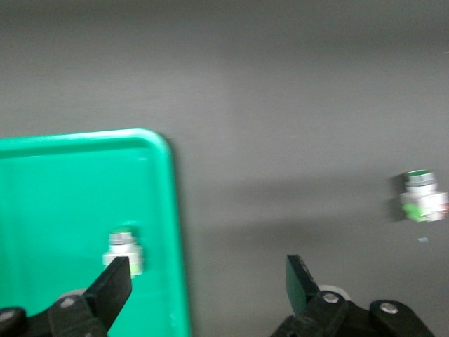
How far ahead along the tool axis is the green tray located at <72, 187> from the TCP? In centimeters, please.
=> Roughly 20.3 cm ahead of the tips.
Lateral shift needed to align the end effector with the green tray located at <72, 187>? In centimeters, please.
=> It's 19.8 cm to the left.
